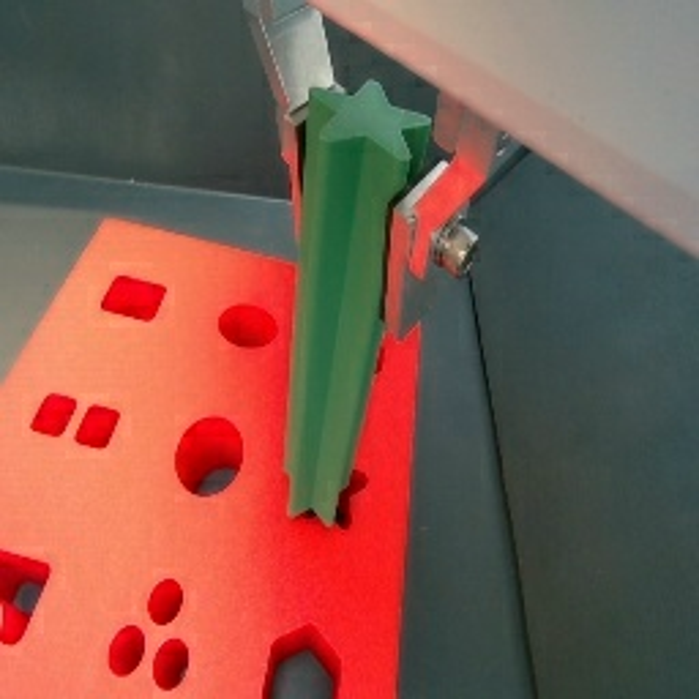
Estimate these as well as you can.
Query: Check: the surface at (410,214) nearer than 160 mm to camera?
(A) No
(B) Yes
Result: (B) Yes
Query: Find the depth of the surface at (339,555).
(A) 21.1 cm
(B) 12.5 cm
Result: (A) 21.1 cm
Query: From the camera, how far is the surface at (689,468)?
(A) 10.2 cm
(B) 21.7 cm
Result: (B) 21.7 cm
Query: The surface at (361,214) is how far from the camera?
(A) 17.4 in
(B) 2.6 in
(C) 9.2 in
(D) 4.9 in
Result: (D) 4.9 in
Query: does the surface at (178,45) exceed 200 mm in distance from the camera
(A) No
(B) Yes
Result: (B) Yes
